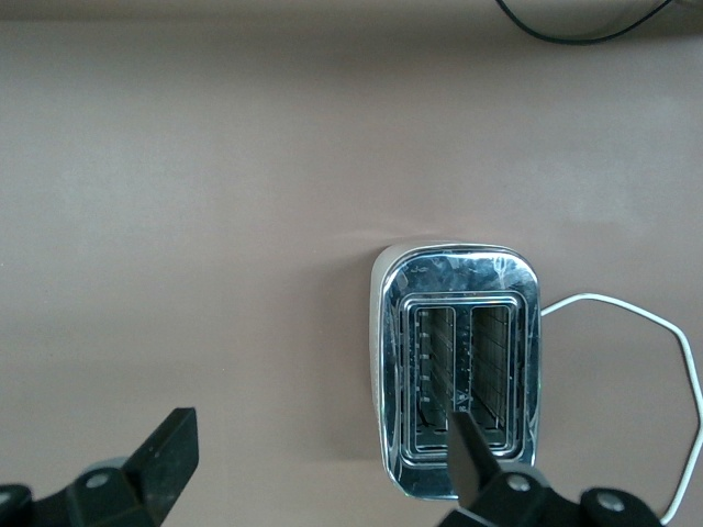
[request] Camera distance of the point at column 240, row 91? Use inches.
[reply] 21.5
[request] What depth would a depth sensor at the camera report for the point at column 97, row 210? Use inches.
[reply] 21.9
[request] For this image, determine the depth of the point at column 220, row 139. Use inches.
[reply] 21.7
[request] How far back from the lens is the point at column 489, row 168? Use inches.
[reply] 22.1
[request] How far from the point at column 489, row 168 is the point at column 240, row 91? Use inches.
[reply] 13.4
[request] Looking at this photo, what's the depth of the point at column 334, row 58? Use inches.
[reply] 21.5
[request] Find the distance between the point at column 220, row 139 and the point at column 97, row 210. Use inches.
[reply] 7.4
